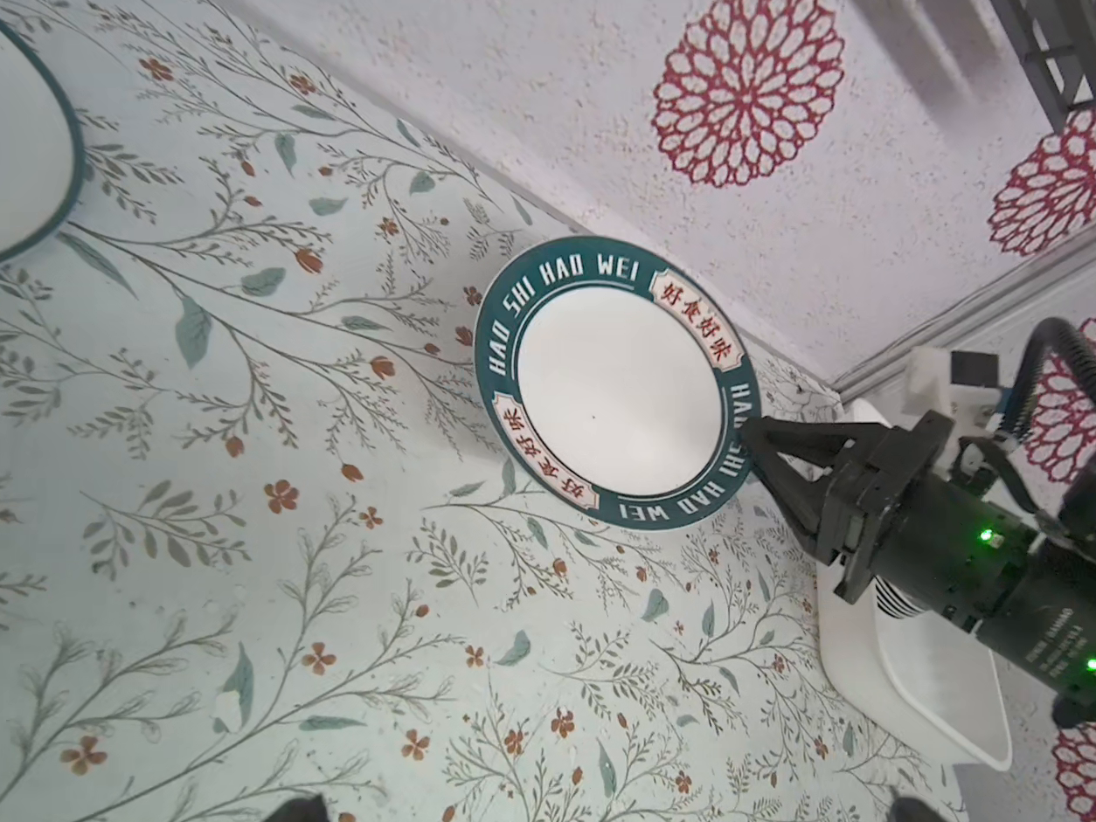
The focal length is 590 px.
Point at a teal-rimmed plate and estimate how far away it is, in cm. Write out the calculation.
Location: (614, 366)
Opposite edges: (497, 276), (737, 489)
Span in the image = √((737 − 497)² + (489 − 276)²) = 321 px
True span ≈ 17.4 cm
Distance from the camera = focal length × true span ÷ span in the image = 590 × 17.4 ÷ 321 = 32.0 cm
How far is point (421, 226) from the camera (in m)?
0.422
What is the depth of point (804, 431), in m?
0.341
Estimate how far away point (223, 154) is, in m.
0.345
